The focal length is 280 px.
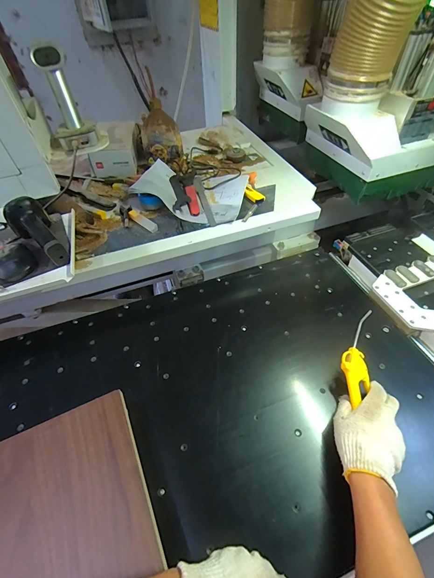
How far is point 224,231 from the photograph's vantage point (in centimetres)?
69.7

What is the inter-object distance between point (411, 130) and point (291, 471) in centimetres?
89.9

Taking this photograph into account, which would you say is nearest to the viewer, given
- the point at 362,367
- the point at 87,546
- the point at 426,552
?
the point at 87,546

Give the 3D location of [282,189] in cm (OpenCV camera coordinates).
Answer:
(18.5, -28.1, 80.4)

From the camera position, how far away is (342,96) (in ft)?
2.452

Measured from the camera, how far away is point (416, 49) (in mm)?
714

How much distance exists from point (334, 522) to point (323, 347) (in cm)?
30.6

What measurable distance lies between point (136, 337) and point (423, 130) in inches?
38.30

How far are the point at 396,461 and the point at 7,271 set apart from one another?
69.1 cm

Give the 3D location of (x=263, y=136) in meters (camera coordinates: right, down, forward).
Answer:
(0.246, -0.811, 1.504)

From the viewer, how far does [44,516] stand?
0.380 meters

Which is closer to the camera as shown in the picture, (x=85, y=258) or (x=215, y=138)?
(x=85, y=258)

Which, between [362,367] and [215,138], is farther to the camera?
[215,138]

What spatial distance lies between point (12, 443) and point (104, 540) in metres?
0.208

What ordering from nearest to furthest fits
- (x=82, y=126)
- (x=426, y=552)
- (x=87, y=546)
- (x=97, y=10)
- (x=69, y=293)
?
(x=87, y=546) < (x=82, y=126) < (x=426, y=552) < (x=69, y=293) < (x=97, y=10)

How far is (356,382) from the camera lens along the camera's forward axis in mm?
510

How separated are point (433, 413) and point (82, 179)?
42.01 inches

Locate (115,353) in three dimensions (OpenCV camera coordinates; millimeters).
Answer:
(-230, 144, 638)

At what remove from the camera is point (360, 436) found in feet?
1.417

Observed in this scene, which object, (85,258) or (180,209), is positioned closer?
(85,258)

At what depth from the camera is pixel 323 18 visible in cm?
92.4

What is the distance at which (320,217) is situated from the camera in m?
1.177

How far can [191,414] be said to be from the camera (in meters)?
0.545
